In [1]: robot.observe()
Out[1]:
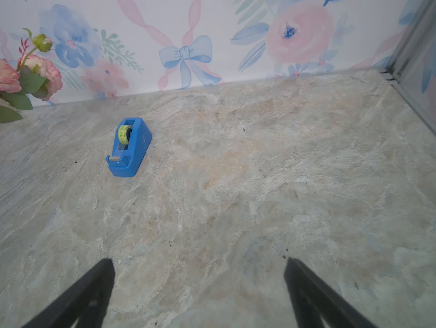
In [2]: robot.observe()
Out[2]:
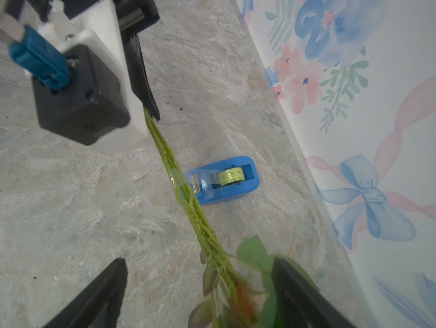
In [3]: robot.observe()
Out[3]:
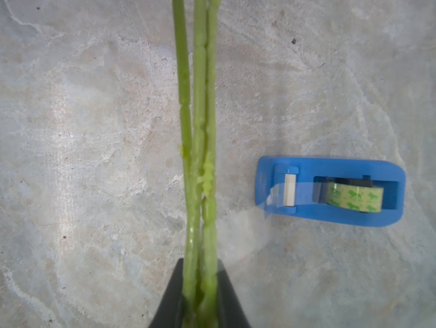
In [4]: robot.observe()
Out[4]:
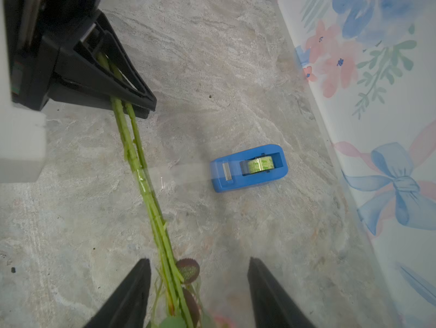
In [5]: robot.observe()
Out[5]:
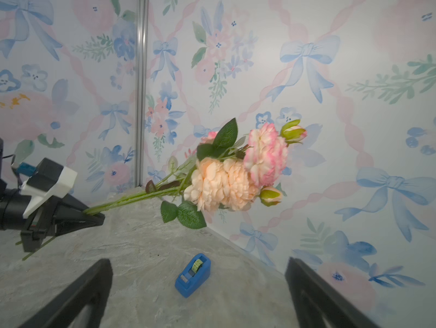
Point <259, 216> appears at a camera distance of 27.2 inches.
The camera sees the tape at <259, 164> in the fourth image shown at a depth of 11.2 inches.
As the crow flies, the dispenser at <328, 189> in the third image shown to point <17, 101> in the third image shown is 11.3 inches.
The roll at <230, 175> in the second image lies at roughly 10.5 inches from the camera.
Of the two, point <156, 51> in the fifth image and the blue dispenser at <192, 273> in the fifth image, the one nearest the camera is the blue dispenser at <192, 273> in the fifth image.
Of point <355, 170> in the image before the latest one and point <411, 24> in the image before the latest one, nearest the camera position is point <411, 24> in the image before the latest one.
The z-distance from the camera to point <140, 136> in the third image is 6.8 inches.
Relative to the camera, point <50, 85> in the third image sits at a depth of 6.1 inches.
